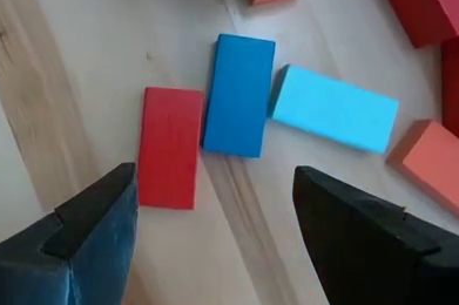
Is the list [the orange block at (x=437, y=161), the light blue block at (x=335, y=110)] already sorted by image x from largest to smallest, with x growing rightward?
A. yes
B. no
A.
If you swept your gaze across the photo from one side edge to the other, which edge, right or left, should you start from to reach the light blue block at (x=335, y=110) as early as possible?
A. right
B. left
A.
